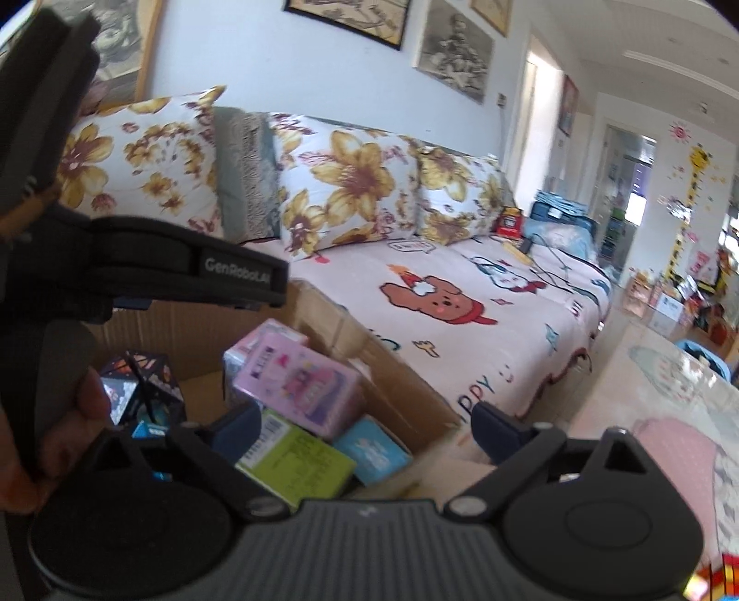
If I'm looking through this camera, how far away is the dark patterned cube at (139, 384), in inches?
7.0 inches
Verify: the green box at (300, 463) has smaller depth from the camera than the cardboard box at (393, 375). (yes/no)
Yes
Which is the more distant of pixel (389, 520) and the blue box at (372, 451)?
The blue box at (372, 451)
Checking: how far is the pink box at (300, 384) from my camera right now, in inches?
7.4 inches
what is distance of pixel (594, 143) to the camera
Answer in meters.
2.776 meters
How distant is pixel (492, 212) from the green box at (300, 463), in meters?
1.308 meters
